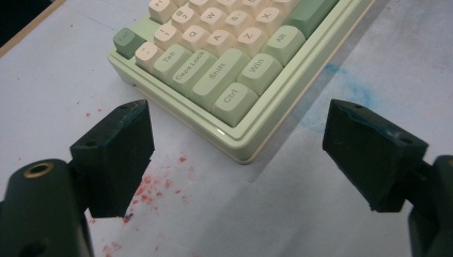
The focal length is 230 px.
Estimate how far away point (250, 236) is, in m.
0.12
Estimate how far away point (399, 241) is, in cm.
9.9
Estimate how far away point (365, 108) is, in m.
0.09
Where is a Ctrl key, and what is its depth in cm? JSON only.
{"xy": [238, 99], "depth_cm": 12.3}
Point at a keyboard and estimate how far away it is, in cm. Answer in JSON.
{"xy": [223, 59], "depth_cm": 13.9}
